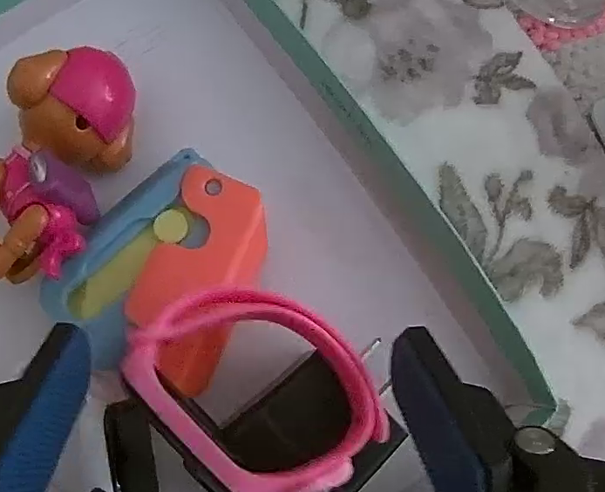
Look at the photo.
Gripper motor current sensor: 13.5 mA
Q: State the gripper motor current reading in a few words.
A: 13.5 mA
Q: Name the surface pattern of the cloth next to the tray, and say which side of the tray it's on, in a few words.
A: Floral, to the right
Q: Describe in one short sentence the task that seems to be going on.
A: The gripper seems to be reaching for a looped band in a tray of small items.
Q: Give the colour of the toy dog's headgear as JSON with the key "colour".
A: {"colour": "pink"}
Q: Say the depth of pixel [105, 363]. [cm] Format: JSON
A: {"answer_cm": 15.0}
